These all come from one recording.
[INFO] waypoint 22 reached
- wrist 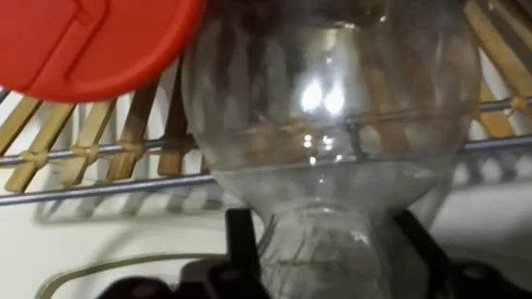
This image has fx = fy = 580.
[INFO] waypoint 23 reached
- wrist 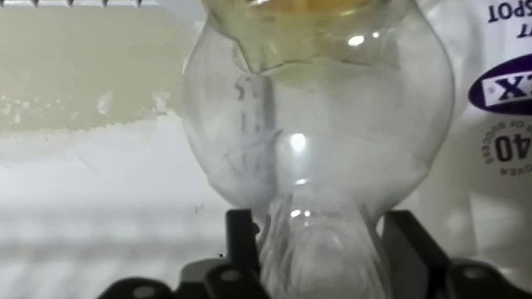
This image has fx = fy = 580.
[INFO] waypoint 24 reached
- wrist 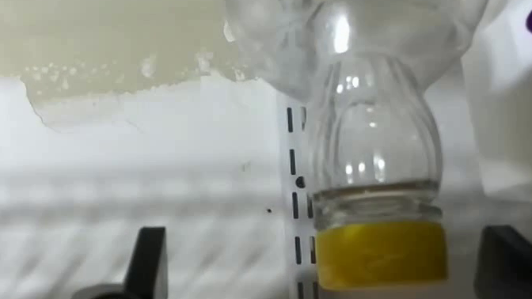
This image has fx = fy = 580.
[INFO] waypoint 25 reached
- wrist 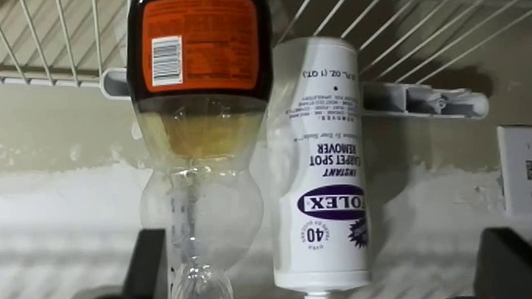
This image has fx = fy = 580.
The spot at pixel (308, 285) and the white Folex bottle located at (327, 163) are 10 centimeters apart.
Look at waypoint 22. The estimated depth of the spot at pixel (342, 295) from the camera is 15 centimeters.
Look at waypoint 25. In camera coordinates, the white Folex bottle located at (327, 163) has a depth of 46 centimeters.
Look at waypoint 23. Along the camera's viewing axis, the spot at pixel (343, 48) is 17 centimeters out.
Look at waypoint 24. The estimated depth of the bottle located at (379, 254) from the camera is 15 centimeters.
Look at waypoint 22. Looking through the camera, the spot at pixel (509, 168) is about 33 centimeters away.
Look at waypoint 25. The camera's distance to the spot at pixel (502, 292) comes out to 15 centimeters.
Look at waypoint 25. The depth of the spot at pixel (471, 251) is 71 centimeters.
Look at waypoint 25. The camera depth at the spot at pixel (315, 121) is 47 centimeters.
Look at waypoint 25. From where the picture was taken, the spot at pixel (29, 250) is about 58 centimeters away.
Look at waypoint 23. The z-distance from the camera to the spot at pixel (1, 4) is 45 centimeters.
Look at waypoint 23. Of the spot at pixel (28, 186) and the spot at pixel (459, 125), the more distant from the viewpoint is the spot at pixel (28, 186).
